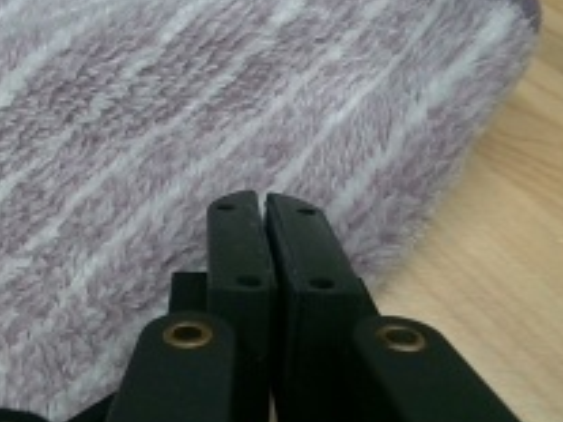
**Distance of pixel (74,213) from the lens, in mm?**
It's about 107 millimeters away.

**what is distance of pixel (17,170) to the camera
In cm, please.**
That's 11.2 centimeters.

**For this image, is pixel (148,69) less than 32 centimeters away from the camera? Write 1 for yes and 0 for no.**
1

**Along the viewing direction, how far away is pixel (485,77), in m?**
0.135 meters.

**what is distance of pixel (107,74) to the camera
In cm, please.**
12.8 centimeters, roughly.

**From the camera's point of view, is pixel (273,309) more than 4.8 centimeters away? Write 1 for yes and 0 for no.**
1

